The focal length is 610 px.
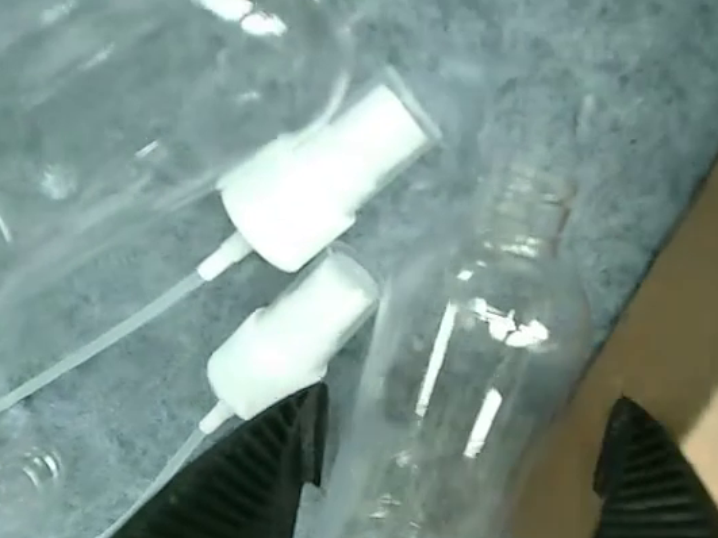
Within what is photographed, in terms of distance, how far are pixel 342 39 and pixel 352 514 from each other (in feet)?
0.409

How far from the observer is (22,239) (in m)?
0.144

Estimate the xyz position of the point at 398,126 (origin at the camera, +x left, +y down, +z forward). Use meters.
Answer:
(-0.007, -0.027, 0.115)

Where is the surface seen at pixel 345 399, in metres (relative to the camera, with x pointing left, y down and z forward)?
(0.003, 0.034, 0.156)

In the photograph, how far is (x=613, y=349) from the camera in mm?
137

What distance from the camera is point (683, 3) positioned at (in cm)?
11.6

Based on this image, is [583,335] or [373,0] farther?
[583,335]

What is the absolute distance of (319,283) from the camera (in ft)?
0.433

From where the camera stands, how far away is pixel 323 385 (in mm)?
134

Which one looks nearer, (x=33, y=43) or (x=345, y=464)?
(x=33, y=43)

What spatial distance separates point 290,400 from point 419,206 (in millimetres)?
51

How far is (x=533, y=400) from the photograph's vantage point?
15.2 cm

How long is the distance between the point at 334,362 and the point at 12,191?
0.083 meters

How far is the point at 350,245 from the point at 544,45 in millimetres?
57

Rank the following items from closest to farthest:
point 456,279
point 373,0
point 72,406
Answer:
1. point 373,0
2. point 456,279
3. point 72,406

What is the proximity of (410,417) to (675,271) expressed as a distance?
7.2cm

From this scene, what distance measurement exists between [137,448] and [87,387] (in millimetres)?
22

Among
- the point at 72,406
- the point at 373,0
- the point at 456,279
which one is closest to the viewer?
the point at 373,0

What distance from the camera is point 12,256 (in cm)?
14.6

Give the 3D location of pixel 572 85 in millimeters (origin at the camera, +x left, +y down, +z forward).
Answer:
(-43, -37, 123)

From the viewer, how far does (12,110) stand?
5.23 inches

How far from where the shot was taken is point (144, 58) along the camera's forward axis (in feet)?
0.417

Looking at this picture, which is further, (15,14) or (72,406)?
(72,406)
